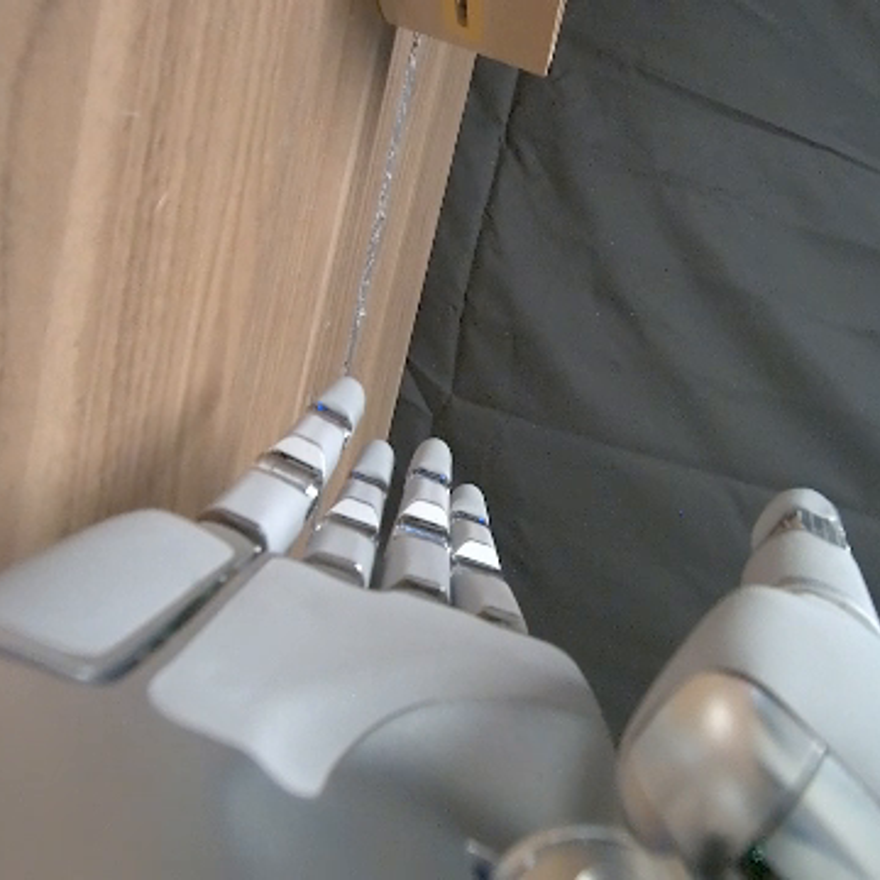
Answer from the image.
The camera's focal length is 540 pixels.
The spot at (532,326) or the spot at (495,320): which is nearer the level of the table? spot at (495,320)
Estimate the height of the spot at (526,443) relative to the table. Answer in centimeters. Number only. 16.2
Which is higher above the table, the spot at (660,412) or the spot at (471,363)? spot at (660,412)
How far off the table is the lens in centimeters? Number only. 9.7
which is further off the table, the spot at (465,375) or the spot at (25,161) spot at (465,375)
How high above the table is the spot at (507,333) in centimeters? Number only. 10.7
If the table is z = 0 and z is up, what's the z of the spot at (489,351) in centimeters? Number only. 9.2
